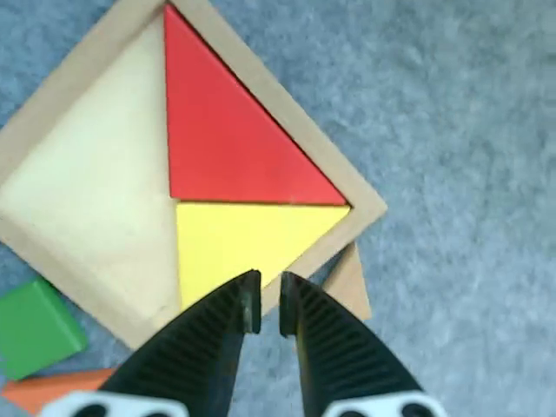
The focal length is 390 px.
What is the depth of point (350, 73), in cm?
14.8
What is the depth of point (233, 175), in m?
0.15
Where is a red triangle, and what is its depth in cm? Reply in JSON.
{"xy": [232, 154], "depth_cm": 14.6}
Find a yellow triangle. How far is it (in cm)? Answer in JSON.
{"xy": [227, 239], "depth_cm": 15.2}
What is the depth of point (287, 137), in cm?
14.6
